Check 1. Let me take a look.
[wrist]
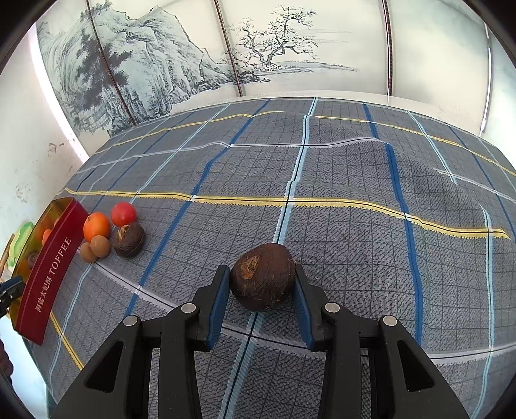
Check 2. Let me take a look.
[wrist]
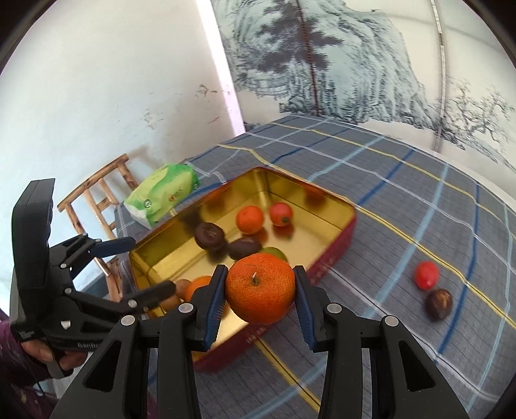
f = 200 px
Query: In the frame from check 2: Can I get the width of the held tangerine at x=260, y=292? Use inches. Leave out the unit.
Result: 1.5
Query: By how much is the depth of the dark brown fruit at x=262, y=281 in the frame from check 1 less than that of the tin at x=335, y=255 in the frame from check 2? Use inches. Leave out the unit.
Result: 4.0
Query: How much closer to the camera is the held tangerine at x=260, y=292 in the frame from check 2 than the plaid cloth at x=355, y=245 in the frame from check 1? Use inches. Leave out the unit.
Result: 1.5
